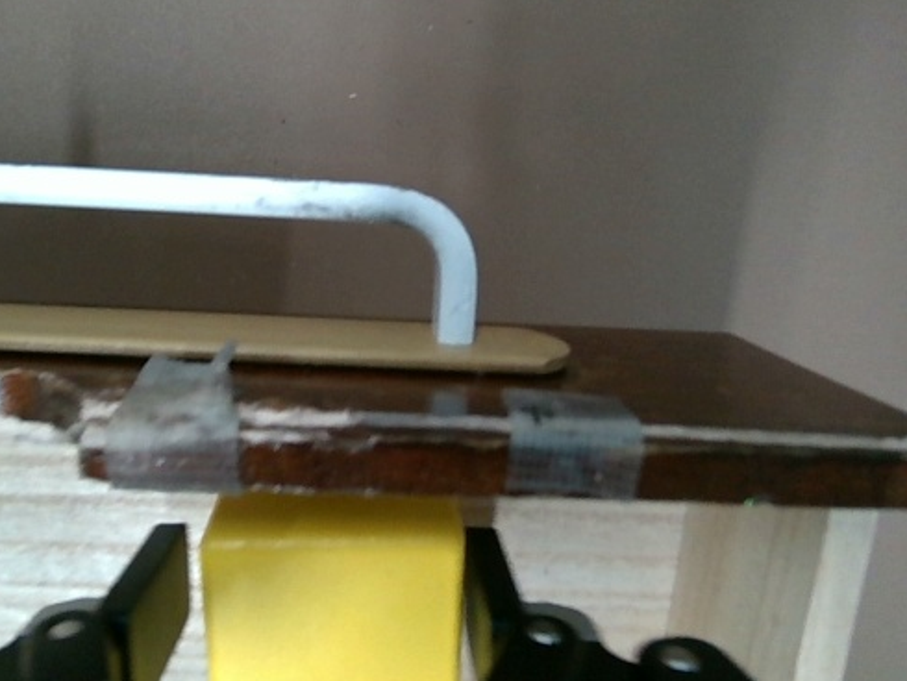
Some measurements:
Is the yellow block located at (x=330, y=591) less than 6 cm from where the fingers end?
yes
